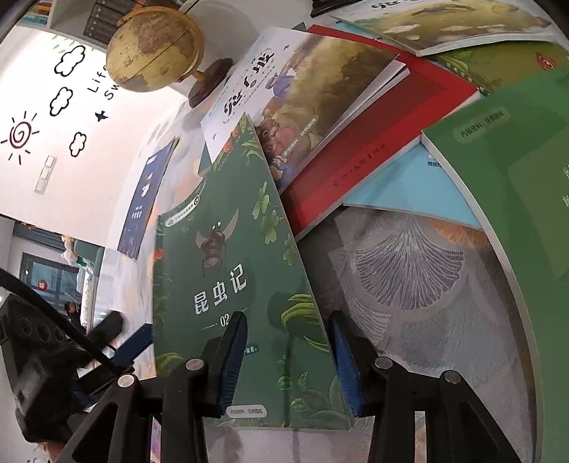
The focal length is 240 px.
farther from camera (the point at (287, 246) vs the point at (436, 179))	the point at (287, 246)
farther from camera (the point at (119, 322) vs the point at (310, 455))	the point at (119, 322)
farther from camera (the point at (125, 295) vs the point at (453, 335))	the point at (125, 295)
Distance (the point at (453, 335), the point at (119, 322))	19 cm
depth at the point at (465, 134)	8 cm
Euclidean the point at (125, 295)–the point at (436, 179)	44 cm
range the point at (310, 455) to the point at (465, 134)	18 cm
